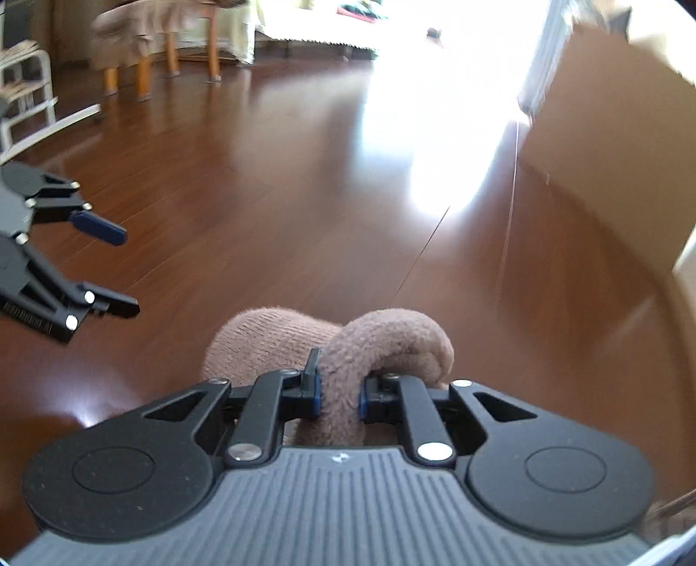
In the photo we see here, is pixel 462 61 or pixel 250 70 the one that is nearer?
pixel 250 70

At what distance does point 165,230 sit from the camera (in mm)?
415

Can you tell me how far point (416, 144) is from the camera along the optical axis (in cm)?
86.1

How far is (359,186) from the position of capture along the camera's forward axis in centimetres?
59.7

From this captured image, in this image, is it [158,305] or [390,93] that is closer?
[158,305]

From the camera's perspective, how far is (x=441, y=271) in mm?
465

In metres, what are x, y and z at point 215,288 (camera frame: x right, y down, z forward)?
(-0.144, 0.009, 0.362)

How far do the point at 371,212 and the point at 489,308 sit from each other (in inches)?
9.81

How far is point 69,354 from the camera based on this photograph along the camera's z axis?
0.254m

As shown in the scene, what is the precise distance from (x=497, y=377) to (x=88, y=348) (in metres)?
0.465

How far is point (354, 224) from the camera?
503 millimetres

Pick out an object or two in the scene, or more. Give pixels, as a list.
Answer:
- slipper (278, 348)

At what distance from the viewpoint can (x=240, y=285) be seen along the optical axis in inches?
14.67

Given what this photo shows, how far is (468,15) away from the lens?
2629 millimetres

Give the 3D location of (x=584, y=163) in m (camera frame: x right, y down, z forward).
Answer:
(0.905, -0.429, 0.891)

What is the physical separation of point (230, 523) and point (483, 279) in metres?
0.495

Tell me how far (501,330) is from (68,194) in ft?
1.708
